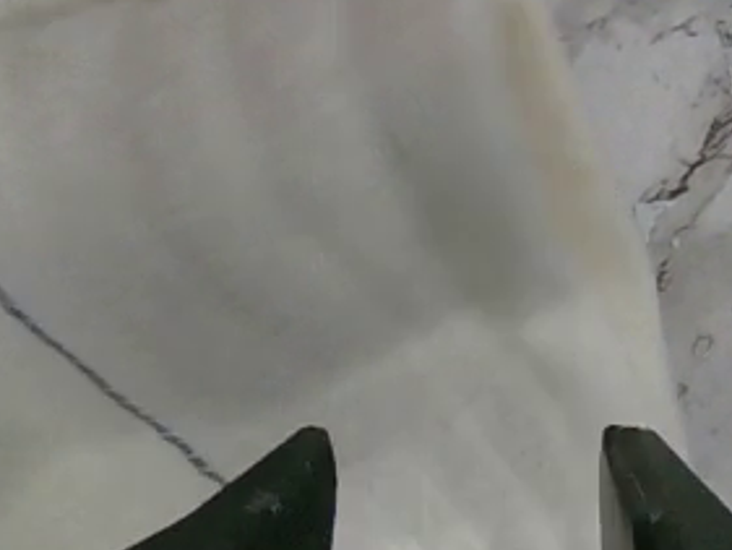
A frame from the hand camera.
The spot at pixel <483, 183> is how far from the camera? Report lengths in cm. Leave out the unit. 19.0
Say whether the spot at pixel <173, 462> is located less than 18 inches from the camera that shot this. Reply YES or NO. YES.
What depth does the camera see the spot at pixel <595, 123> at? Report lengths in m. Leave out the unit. 0.222
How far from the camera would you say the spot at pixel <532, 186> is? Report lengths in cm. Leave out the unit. 19.3
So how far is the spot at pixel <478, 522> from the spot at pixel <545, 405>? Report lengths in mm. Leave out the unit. 28
